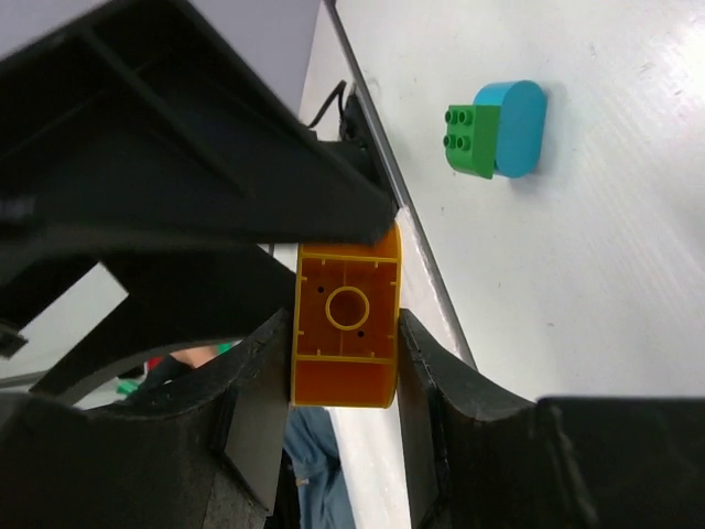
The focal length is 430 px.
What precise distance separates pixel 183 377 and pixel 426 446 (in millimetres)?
49

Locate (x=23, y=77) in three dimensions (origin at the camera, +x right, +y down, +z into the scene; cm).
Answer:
(-6.6, -3.6, 8.4)

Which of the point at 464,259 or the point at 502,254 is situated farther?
the point at 464,259

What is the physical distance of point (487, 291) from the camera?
0.374 meters

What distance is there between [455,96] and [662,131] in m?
0.196

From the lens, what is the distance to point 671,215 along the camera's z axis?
0.721 ft

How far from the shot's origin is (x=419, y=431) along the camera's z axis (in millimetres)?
86

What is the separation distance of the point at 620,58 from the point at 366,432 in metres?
0.658

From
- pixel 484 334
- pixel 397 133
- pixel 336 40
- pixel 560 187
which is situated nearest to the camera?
pixel 560 187

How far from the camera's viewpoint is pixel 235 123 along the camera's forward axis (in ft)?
0.350

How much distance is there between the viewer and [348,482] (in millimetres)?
875

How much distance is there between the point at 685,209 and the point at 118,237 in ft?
0.809

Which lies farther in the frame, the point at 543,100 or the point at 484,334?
the point at 484,334

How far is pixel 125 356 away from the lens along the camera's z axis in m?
0.171

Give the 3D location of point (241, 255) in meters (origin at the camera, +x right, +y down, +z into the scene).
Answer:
(-0.056, -0.003, 0.201)

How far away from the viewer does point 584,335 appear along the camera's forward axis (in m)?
0.281

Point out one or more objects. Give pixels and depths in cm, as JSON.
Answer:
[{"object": "orange brick", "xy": [344, 320], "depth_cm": 13.4}]

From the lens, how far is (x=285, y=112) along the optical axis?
10.6 cm
